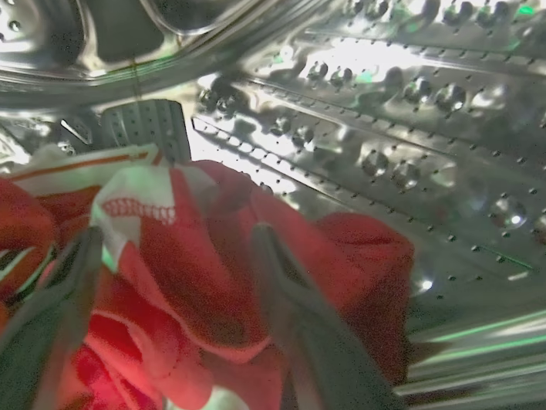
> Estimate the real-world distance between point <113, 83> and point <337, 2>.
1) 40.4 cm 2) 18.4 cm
2) 18.4 cm
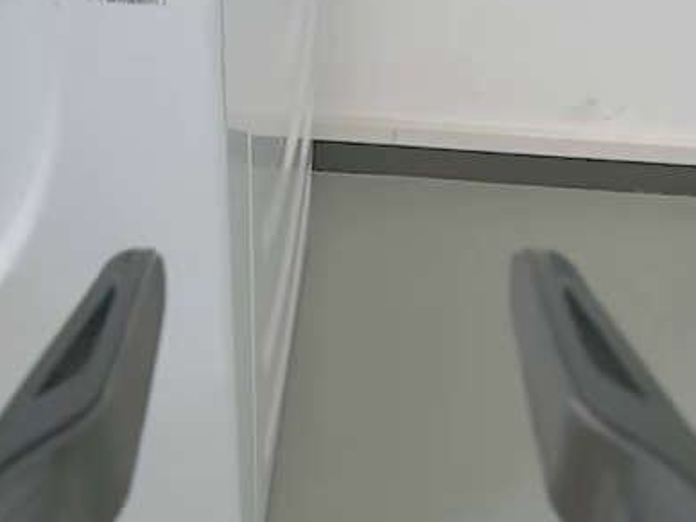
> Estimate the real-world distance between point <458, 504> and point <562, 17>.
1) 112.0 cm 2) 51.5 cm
2) 51.5 cm
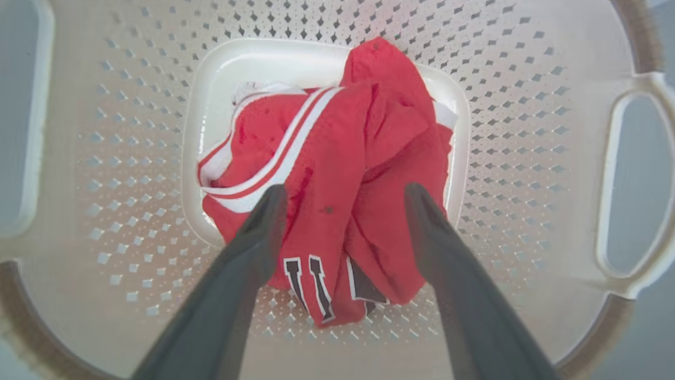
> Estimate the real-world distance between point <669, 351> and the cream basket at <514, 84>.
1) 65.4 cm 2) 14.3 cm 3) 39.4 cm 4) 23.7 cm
3) 39.4 cm
